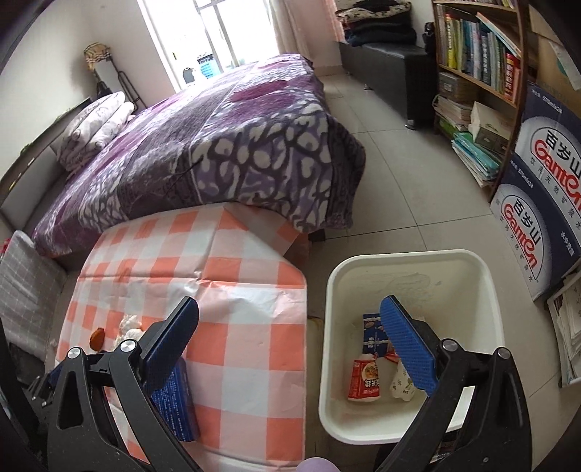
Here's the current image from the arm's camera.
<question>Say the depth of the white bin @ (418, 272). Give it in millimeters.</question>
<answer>About 274mm from the camera.</answer>
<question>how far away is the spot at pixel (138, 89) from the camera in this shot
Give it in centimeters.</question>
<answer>171.9cm, roughly.</answer>
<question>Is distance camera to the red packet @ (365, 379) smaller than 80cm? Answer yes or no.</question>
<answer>yes</answer>
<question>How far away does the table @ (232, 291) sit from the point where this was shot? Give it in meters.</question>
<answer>Maybe 0.293m.</answer>
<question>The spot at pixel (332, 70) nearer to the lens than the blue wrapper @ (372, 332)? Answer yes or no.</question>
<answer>no</answer>
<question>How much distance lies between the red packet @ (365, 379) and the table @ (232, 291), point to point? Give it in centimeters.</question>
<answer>They're about 30.2cm apart.</answer>
